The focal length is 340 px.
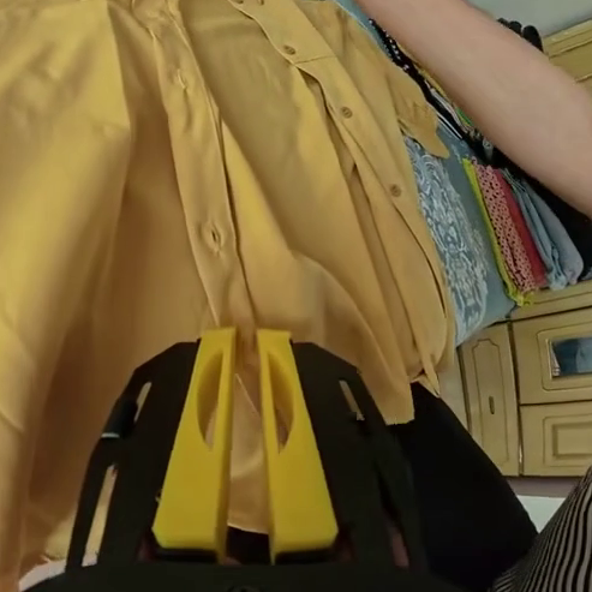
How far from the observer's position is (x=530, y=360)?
4.433ft

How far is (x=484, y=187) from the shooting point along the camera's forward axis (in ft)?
2.761

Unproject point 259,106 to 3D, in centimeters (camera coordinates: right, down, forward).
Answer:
(-2.8, -17.8, 29.0)

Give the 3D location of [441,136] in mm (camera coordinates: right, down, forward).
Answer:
(361, -394, 755)

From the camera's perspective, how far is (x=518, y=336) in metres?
1.394

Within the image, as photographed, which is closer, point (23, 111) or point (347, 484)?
point (347, 484)

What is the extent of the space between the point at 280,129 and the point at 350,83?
0.622 ft

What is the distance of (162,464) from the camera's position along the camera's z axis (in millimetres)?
67

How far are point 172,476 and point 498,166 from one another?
4.223 feet

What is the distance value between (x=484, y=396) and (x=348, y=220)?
5.172ft

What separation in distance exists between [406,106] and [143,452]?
2.326 ft

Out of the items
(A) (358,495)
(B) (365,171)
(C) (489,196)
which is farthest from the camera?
(C) (489,196)

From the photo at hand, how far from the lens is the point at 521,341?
138.1 cm

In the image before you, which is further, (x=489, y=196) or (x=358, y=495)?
(x=489, y=196)

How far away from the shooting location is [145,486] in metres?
0.060

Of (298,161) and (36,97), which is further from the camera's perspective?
(298,161)

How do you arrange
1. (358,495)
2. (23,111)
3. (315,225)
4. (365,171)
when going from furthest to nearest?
(365,171)
(315,225)
(23,111)
(358,495)

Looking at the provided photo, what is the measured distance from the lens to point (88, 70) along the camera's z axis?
0.542 ft

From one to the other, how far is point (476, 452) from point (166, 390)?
371 millimetres

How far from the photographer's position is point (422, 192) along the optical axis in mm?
529

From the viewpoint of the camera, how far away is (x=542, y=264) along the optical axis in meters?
0.937

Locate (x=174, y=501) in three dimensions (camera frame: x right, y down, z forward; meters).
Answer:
(-0.025, 0.043, 0.059)
